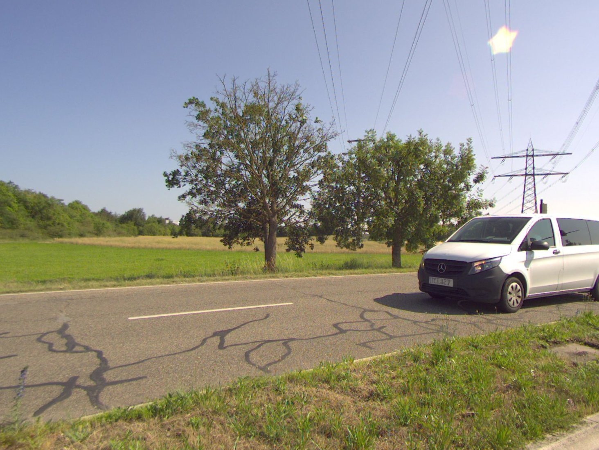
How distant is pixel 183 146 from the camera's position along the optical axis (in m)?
13.6

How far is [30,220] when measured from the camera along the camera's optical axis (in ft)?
239

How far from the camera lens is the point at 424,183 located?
16295 millimetres

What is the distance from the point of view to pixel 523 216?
8656 millimetres

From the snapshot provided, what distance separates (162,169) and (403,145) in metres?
10.3

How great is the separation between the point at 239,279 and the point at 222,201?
200 inches

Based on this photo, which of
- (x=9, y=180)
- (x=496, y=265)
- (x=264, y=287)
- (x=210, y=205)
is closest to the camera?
(x=496, y=265)

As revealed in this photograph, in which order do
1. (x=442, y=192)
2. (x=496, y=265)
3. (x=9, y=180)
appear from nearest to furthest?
(x=496, y=265), (x=442, y=192), (x=9, y=180)

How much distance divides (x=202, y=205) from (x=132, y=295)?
5.80 m

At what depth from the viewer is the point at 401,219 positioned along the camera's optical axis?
16.6 metres

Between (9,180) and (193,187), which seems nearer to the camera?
(193,187)

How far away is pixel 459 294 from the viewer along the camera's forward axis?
887cm

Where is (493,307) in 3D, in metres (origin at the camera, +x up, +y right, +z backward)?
(-1.47, 3.62, -7.54)

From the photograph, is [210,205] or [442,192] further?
[442,192]

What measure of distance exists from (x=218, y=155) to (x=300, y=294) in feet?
28.1

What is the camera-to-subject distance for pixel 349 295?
8614 mm

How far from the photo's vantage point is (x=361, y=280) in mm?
10746

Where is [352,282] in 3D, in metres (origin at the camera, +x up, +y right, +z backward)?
(-1.44, 1.37, -10.51)

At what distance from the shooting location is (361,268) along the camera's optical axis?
13.4 meters

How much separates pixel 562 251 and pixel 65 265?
71.9 ft

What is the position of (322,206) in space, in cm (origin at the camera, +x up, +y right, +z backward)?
(83, 109, -1892)

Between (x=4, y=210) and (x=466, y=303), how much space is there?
7716 centimetres

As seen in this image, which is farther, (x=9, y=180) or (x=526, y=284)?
(x=9, y=180)
